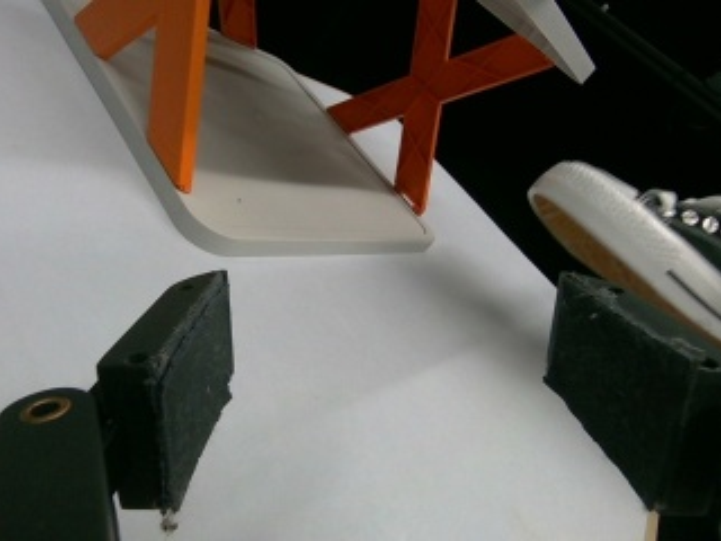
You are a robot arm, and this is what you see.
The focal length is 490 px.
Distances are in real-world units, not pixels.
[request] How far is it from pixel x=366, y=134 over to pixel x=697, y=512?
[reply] Just about 50.0 cm.
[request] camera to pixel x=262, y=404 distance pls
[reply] Maybe 18.7 cm.
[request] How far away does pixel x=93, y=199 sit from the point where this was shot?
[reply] About 20.5 cm from the camera.
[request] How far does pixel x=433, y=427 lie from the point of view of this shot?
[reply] Close to 24.4 cm.
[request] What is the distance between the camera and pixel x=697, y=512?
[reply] That's 7.8 cm.
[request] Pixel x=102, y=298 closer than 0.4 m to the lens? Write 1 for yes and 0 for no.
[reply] 1
